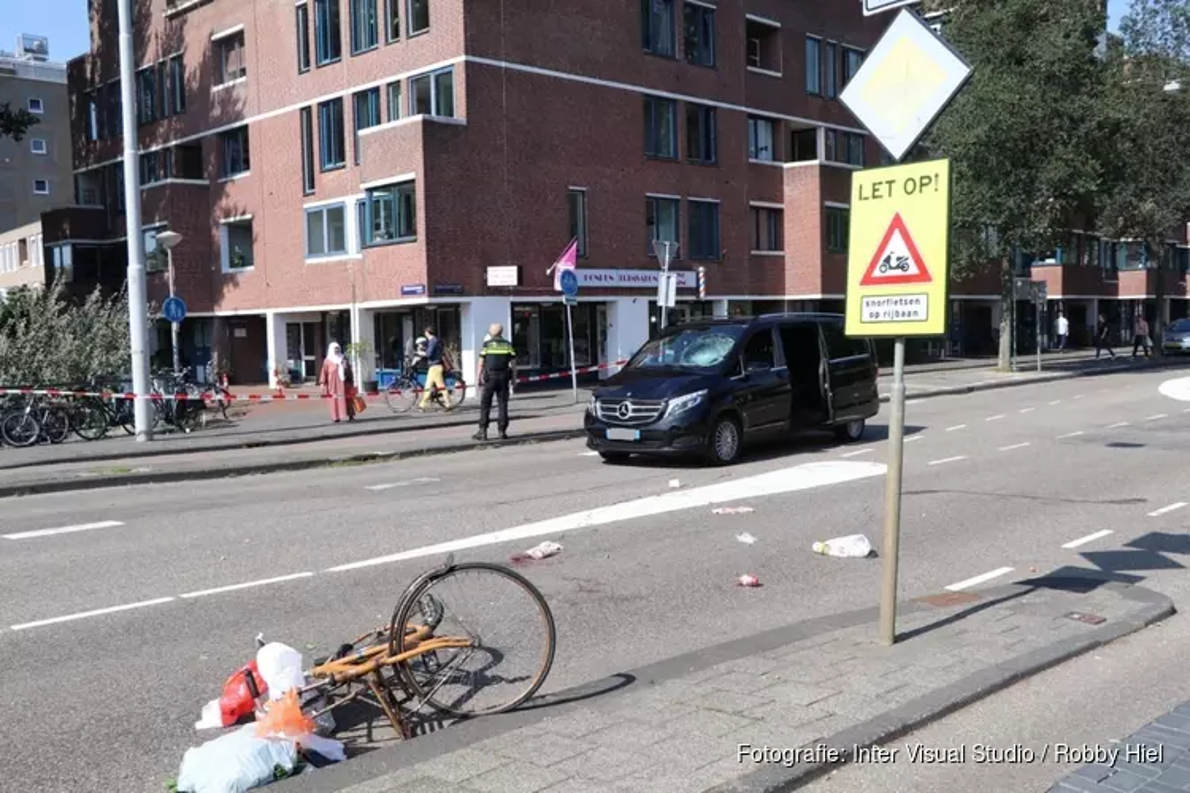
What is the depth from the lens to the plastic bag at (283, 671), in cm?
435.9
